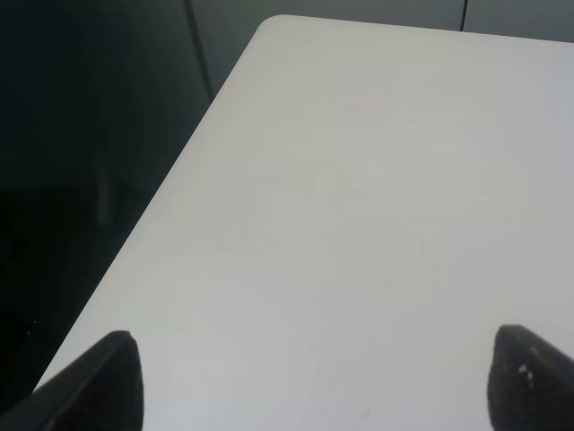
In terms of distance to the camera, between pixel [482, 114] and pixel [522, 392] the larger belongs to pixel [482, 114].
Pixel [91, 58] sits 100 centimeters from the camera.
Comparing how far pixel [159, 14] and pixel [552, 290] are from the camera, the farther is pixel [159, 14].
